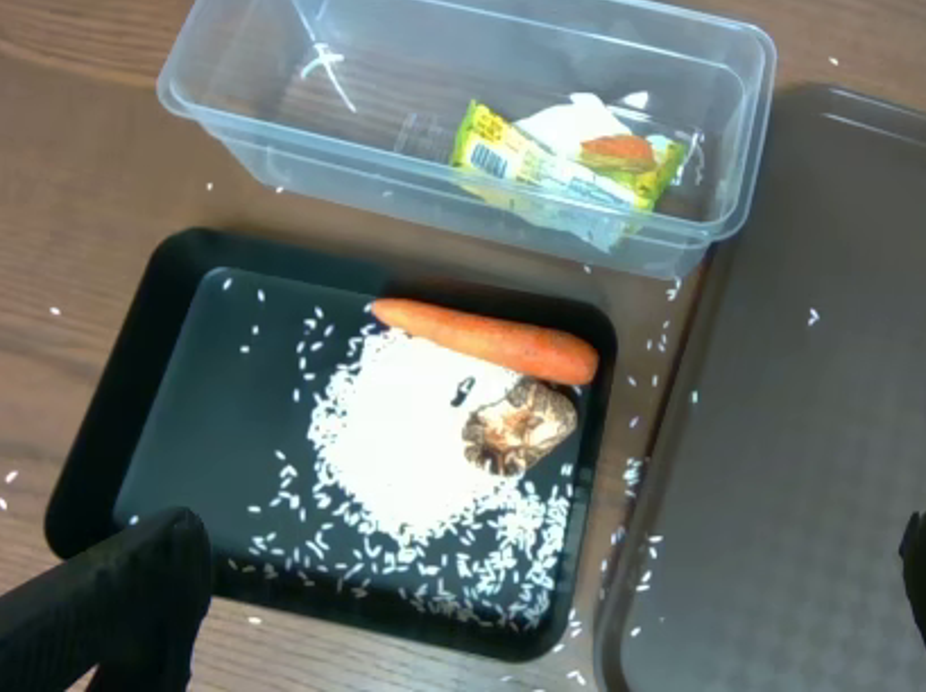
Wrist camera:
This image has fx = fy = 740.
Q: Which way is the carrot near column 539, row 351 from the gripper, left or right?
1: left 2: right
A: 1
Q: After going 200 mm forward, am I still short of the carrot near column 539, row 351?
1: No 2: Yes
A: 2
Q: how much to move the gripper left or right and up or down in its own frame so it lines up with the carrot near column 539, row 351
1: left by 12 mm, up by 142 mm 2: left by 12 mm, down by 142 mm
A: 2
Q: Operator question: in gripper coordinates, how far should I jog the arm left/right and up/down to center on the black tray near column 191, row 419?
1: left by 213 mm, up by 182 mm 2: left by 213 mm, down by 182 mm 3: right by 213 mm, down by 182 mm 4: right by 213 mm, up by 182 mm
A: 2
